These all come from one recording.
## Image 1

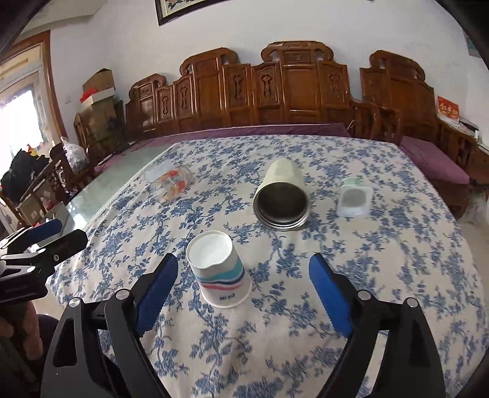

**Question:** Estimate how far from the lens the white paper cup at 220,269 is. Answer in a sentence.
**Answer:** I'd say 183 mm.

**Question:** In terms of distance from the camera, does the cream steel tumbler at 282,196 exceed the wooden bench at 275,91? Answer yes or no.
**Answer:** No

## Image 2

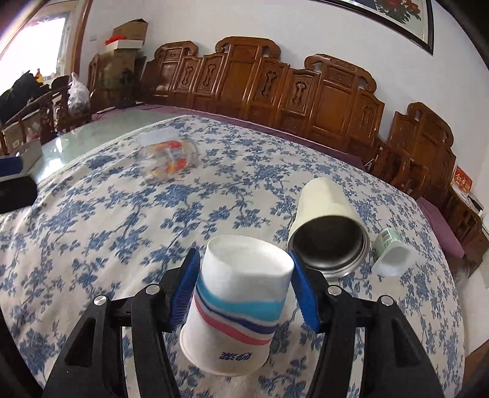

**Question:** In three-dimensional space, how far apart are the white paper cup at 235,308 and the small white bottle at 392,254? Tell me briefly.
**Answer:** ~244 mm

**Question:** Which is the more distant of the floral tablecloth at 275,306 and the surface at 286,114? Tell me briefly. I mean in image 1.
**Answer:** Farther: the surface at 286,114

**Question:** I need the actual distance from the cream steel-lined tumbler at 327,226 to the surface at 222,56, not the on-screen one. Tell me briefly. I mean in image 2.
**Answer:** approx 1520 mm

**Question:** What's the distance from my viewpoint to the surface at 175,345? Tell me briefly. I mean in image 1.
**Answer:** Around 178 mm.

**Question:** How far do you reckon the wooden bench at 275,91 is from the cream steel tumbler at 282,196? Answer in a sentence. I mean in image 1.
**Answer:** It's about 1178 mm.

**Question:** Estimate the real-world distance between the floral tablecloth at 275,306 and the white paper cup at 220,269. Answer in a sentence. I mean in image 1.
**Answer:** They're about 93 mm apart.

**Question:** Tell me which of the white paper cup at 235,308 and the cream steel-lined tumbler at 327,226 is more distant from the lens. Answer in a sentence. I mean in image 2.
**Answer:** I'd go with the cream steel-lined tumbler.

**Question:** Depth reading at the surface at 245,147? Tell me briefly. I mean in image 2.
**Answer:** Looks like 485 mm.

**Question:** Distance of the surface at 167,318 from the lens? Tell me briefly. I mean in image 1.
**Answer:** 210 mm or so.

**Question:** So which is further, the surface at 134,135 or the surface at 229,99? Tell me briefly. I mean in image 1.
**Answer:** Farther: the surface at 134,135

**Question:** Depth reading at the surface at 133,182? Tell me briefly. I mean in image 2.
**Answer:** Depth: 287 mm.

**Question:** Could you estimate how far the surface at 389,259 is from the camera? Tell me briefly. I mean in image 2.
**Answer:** Close to 204 mm.

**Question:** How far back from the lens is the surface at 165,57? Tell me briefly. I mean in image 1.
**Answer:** Close to 1218 mm.

